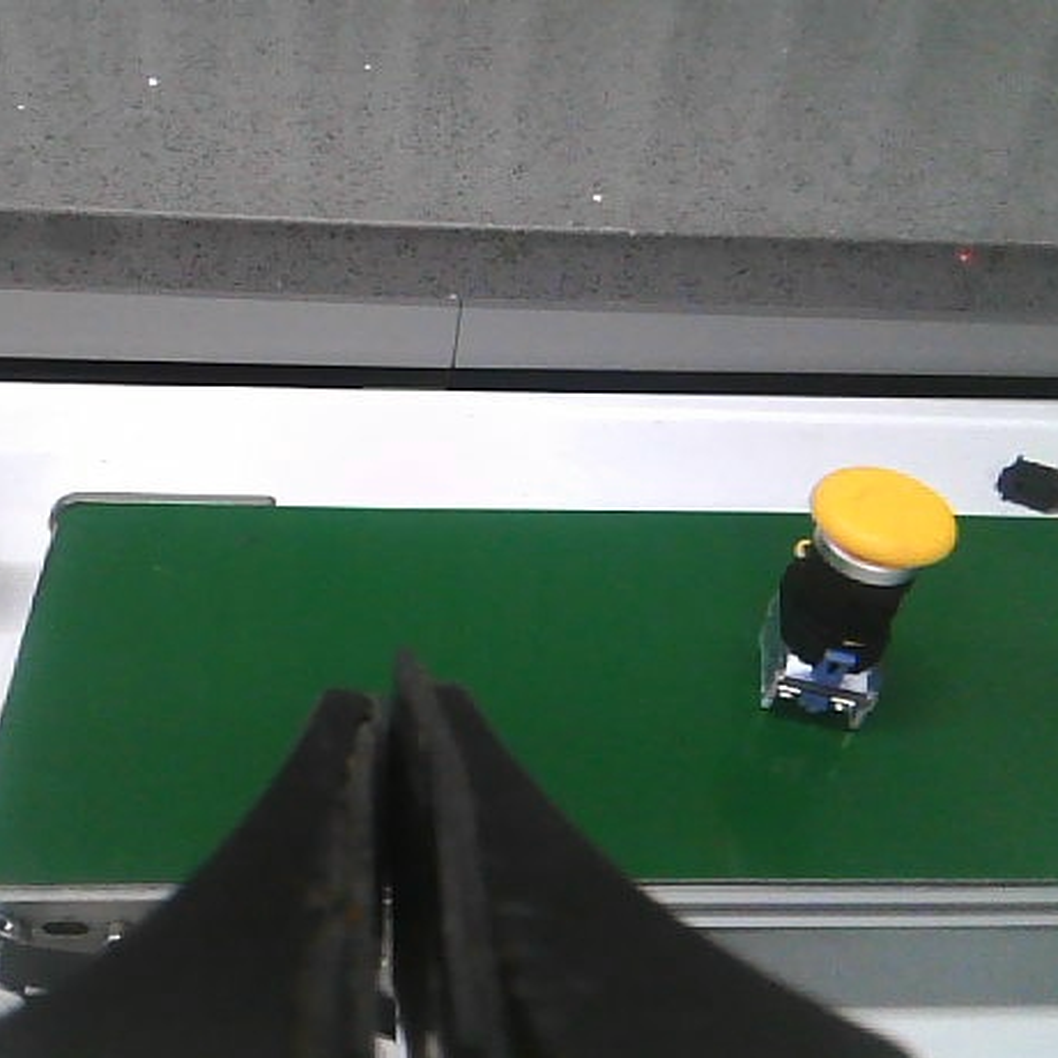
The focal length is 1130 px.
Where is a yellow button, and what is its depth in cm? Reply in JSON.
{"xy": [879, 516], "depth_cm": 31.2}
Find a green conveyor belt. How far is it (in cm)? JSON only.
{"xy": [189, 633], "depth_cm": 36.3}
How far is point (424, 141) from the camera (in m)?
0.588
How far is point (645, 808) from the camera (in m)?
0.322
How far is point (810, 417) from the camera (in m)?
0.587
